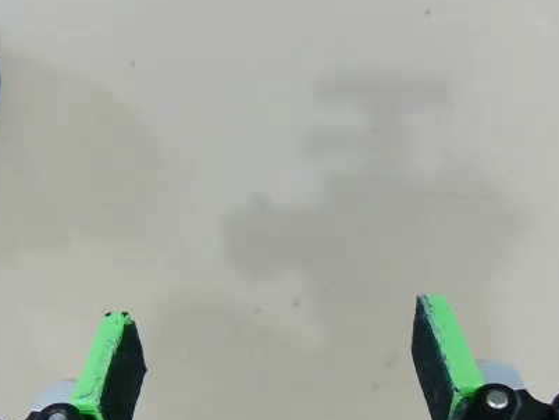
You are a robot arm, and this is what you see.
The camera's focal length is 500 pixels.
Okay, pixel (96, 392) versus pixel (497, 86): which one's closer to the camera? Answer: Pixel (96, 392).
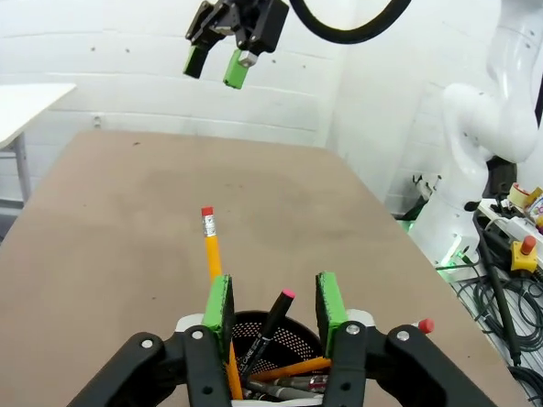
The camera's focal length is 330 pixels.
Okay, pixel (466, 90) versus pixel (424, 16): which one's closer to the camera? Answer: Pixel (466, 90).
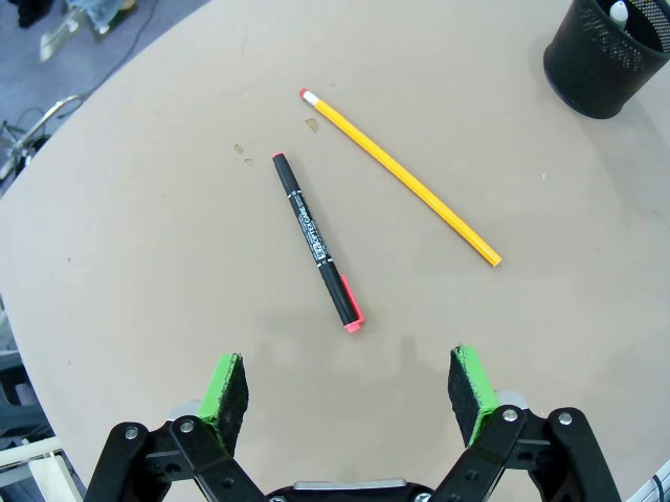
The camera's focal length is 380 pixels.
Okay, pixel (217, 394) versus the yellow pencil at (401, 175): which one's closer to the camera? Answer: Pixel (217, 394).
